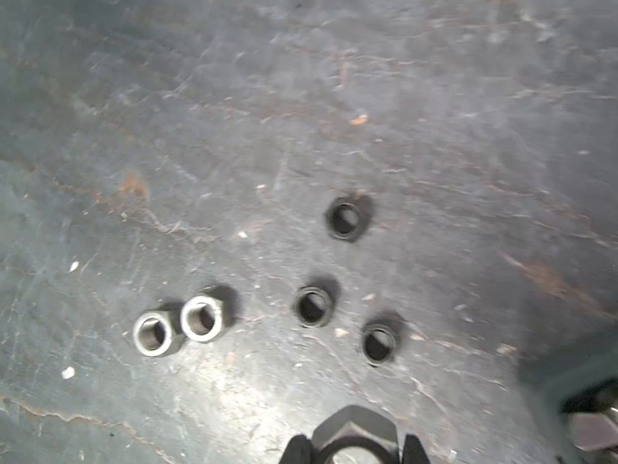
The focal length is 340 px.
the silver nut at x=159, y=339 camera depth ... 7.9 in
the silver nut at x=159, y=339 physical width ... 1.0 in
